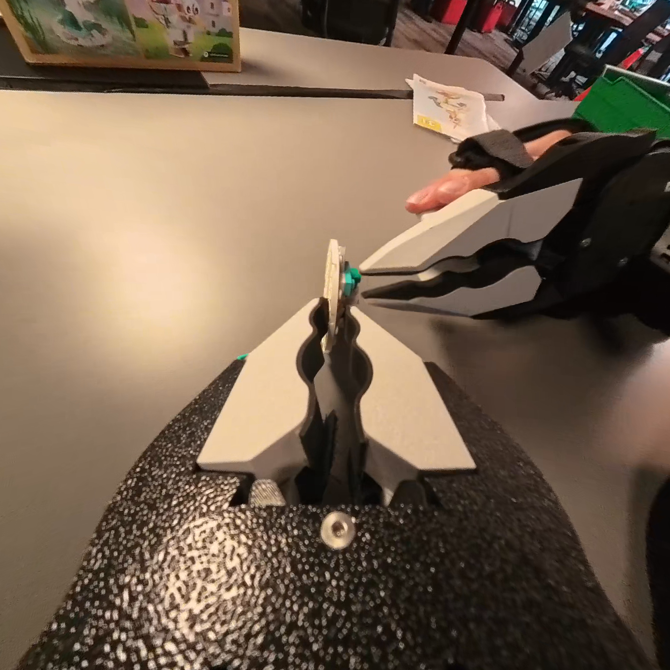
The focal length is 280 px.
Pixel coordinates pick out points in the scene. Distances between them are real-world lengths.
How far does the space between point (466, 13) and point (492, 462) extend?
3925mm

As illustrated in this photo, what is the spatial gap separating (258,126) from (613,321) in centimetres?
40.4

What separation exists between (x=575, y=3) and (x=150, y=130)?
15.560ft

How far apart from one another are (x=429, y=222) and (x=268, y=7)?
3.657 metres

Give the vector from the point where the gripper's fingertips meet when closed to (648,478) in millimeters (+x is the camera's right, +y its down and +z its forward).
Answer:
(220, 116, 45)

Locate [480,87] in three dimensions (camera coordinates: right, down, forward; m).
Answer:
(0.278, -0.473, 0.538)

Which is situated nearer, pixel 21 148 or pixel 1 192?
pixel 1 192

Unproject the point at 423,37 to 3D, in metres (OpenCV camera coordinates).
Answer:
(1.082, -3.639, 3.439)

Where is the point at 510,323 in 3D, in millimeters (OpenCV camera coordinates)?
(149, -10, 239)

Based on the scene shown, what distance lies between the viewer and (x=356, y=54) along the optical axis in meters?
0.455

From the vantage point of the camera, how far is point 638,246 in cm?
15.6

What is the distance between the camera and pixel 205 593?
0.139ft

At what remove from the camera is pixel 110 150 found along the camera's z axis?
21.7cm

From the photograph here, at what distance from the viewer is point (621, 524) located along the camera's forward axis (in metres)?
0.175

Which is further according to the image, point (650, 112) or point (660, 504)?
point (650, 112)

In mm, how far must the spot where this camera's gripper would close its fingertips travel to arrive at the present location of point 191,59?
342

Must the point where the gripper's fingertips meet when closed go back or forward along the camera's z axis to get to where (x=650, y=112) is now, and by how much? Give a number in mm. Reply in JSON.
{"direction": "forward", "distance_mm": 209}

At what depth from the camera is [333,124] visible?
0.327 m

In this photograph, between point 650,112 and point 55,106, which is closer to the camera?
point 55,106

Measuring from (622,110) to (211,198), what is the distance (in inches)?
21.85

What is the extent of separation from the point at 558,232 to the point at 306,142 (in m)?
0.253

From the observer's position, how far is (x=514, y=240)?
0.445ft

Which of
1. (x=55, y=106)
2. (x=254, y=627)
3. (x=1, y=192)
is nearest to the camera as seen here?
(x=254, y=627)

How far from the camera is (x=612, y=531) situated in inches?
6.72

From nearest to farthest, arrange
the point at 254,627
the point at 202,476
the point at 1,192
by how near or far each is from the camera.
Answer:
the point at 254,627 < the point at 202,476 < the point at 1,192

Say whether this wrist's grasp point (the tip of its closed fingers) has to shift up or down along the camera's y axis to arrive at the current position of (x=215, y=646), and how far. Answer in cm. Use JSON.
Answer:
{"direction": "down", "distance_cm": 5.7}

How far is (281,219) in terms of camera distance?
22.9 centimetres
